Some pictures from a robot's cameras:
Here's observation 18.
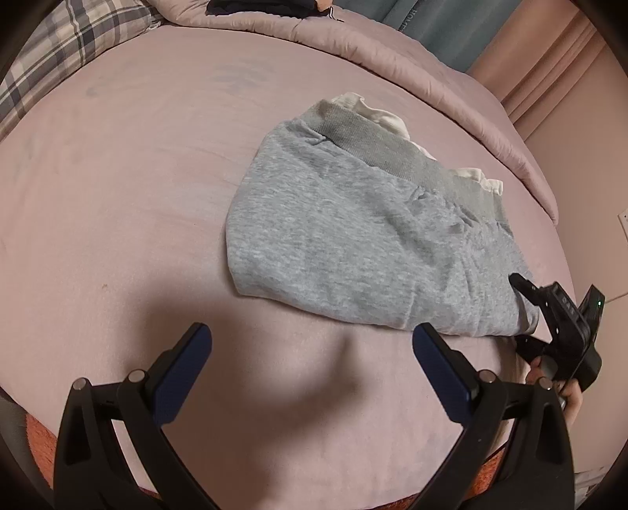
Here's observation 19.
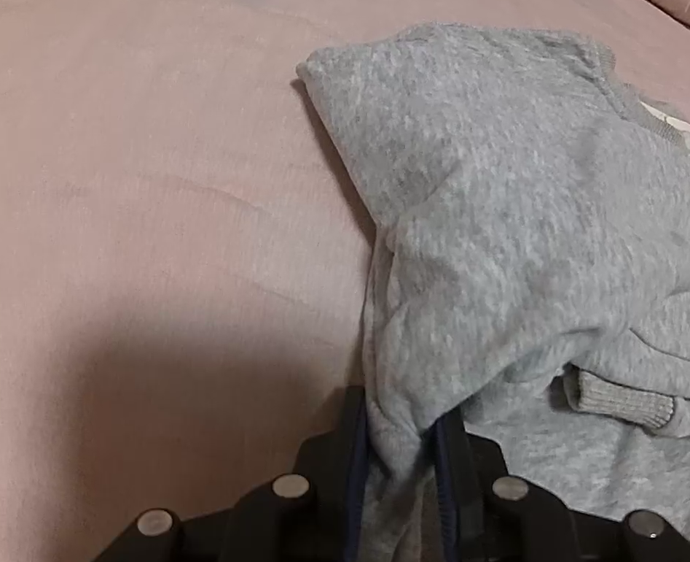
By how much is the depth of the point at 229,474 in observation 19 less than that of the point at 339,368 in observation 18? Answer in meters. 0.046
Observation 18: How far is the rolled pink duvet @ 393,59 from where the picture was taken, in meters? 0.416
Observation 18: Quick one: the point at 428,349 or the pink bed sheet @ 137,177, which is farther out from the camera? pink bed sheet @ 137,177
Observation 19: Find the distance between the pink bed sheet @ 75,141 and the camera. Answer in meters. 0.141
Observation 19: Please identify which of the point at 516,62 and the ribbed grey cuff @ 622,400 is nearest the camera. ribbed grey cuff @ 622,400
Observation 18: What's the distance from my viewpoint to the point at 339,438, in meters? 0.131
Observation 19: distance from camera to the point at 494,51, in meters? 0.205
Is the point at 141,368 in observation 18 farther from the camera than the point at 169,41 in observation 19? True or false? false
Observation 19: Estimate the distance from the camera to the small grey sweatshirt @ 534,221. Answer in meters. 0.130
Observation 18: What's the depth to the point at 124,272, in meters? 0.128
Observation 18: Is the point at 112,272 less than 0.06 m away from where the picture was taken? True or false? false
